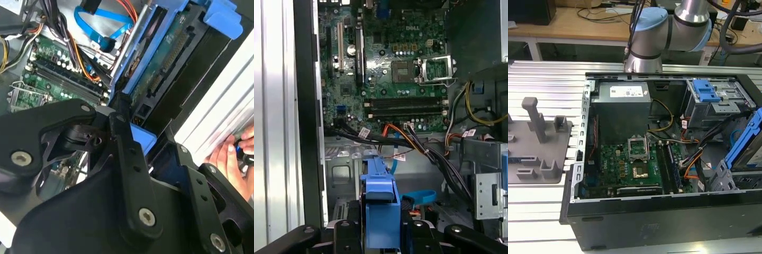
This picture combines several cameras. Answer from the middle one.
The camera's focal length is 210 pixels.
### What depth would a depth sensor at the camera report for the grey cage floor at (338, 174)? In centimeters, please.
40.9

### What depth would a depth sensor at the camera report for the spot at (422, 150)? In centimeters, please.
36.0

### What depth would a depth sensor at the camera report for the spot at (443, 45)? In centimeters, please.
41.9

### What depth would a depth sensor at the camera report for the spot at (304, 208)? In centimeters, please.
23.6

